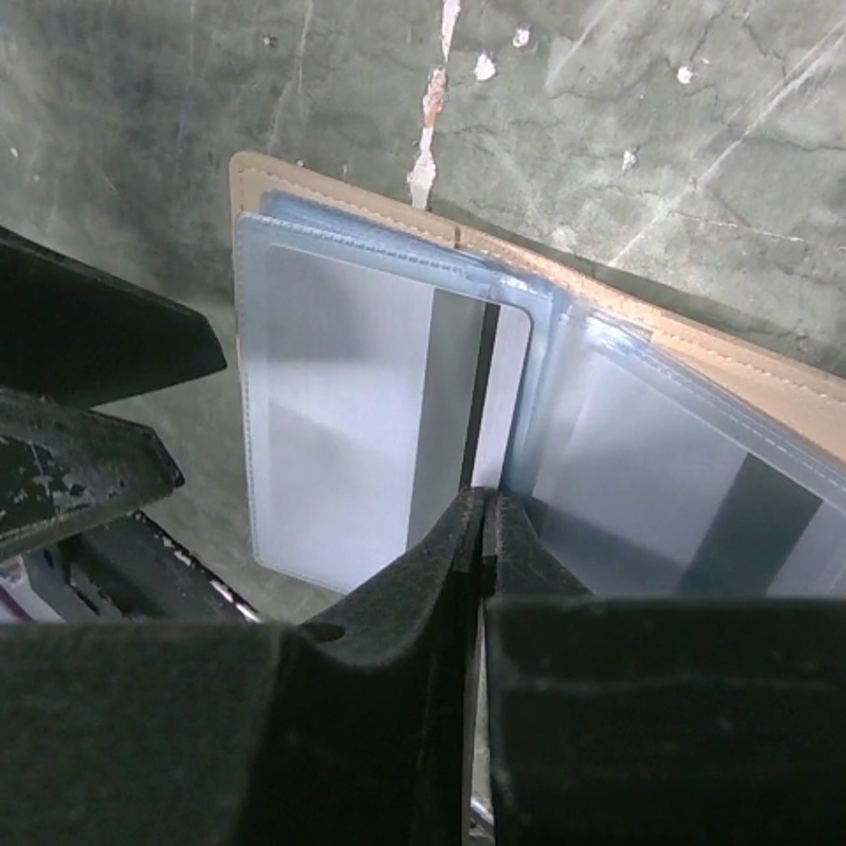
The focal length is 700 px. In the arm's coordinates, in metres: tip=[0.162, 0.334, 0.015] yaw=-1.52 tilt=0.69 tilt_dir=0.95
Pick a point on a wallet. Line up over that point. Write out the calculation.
Wallet: at (668, 450)
Spot straight below the gripper: (515, 484)
Offset right in the image ≈ 0.035 m
Offset up in the image ≈ 0.022 m
Image right, in the arm's axes = (cos(yaw), sin(yaw)) = (cos(-1.52), sin(-1.52)) = (0.051, -0.999)
Image up, in the arm's axes = (-sin(yaw), cos(yaw)) = (0.999, 0.051)
Move = offset right × image right + offset up × image up = 0.035 × (0.051, -0.999) + 0.022 × (0.999, 0.051) = (0.024, -0.034) m
New position = tip + move = (0.162, 0.334) + (0.024, -0.034) = (0.186, 0.300) m
Distance to move = √(0.024² + (-0.034)²) = 0.042 m
Lined up already (within 0.02 m)? 0.042 ≥ 0.02, so no
